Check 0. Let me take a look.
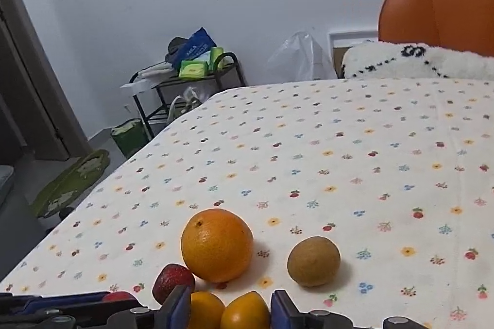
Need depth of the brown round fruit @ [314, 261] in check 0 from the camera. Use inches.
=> 6.9 in
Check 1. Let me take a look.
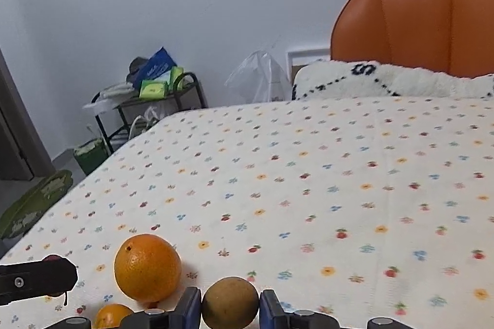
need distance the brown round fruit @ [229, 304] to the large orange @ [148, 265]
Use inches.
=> 3.3 in
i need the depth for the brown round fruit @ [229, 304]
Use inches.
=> 5.2 in
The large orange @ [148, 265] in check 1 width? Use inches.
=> 1.7 in
